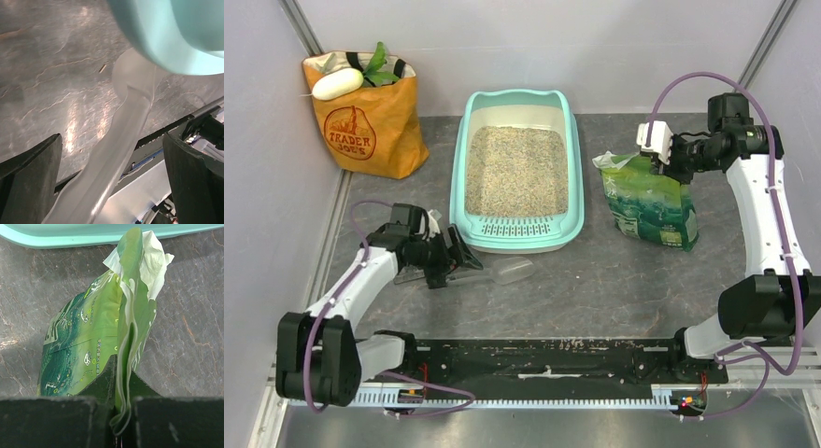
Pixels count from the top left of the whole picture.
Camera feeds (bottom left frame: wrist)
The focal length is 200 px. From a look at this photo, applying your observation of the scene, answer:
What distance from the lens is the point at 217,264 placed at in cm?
47.2

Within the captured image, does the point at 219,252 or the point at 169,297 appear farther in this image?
the point at 219,252

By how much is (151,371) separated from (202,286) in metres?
0.23

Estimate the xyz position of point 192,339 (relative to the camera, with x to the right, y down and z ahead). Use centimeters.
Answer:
(19.5, 1.0, 47.5)

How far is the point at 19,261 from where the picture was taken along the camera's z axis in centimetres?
34.4

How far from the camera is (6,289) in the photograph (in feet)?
1.12

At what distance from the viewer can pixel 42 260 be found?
0.35 meters

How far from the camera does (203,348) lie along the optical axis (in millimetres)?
487

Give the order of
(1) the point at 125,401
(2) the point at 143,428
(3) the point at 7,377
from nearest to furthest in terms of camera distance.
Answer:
(2) the point at 143,428, (1) the point at 125,401, (3) the point at 7,377

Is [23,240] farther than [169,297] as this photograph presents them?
No

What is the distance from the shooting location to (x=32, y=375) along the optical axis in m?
0.37

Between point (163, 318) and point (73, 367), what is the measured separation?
11.34 inches

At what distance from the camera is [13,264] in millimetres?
342

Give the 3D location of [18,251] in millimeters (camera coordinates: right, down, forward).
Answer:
(-157, -141, 341)

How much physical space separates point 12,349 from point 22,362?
0.03m

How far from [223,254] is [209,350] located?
0.24m

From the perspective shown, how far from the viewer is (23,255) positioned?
34.4 cm

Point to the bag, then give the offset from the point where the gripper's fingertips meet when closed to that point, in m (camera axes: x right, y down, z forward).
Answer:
(83, 340), offset (-0.035, -0.013, 0.061)
